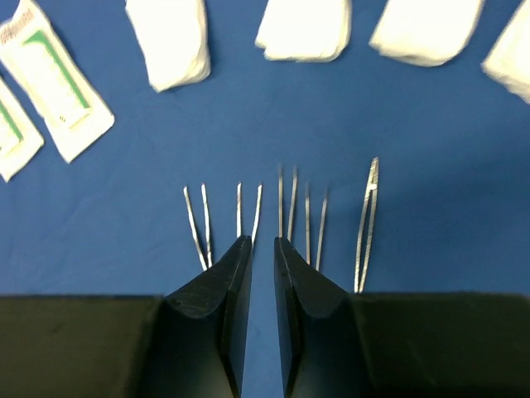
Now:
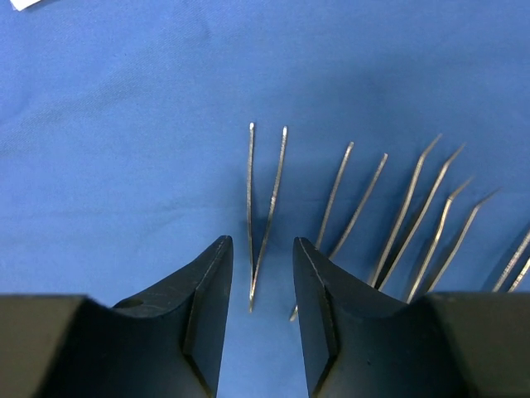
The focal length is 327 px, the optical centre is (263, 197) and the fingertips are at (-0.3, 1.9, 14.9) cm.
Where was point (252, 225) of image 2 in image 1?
[201, 246]
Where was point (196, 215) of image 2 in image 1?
[170, 248]
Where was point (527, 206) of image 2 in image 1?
[355, 193]
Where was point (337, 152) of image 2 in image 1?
[234, 189]
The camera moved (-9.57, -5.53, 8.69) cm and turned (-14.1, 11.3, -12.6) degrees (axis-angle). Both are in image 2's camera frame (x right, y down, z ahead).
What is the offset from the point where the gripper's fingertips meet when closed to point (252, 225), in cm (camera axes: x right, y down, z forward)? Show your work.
Match in image 1: (201, 246)
Lens distortion: small
Corrected for the turn = (201, 246) rotated by (14.1, -11.3, 12.6) degrees = (130, 143)
Shift in x = 130 - 252 = -122 px
Pixels from centre = 130 - 263 = -133 px
Depth = (focal length · move right - pixels from centre · move ahead) / shift = (327 · (-9.57) - (-133) · 8.69) / (-122) = (-3129.39 - (-1155.77)) / (-122) = -1973.62 / (-122) = 16.2 cm
Right of the camera = (x - centre x) · depth / focal length = (252 - 263) · 16.2 / 327 = -0.5 cm
Down from the camera = (y - centre y) · depth / focal length = (225 - 197) · 16.2 / 327 = 1.4 cm
Offset = (right, down, depth) - fingertips = (-0.5, 1.4, 16.2) - (-0.3, 1.9, 14.9) = (-0.2, -0.5, 1.3) cm
Would closing now pinch that exact spot? maybe
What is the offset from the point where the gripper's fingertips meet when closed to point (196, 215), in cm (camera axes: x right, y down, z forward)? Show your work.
Match in image 1: (170, 248)
Lens distortion: small
Corrected for the turn = (170, 248) rotated by (14.1, -11.3, 12.6) degrees = (95, 137)
Shift in x = 95 - 196 = -101 px
Pixels from centre = 95 - 263 = -168 px
Depth = (focal length · move right - pixels from centre · move ahead) / shift = (327 · (-9.57) - (-168) · 8.69) / (-101) = (-3129.39 - (-1459.92)) / (-101) = -1669.47 / (-101) = 16.5 cm
Right of the camera = (x - centre x) · depth / focal length = (196 - 263) · 16.5 / 327 = -3.4 cm
Down from the camera = (y - centre y) · depth / focal length = (215 - 197) · 16.5 / 327 = 0.9 cm
Offset = (right, down, depth) - fingertips = (-3.4, 0.9, 16.5) - (-0.3, 1.9, 14.9) = (-3.1, -1.0, 1.6) cm
Would closing now pinch that exact spot? no
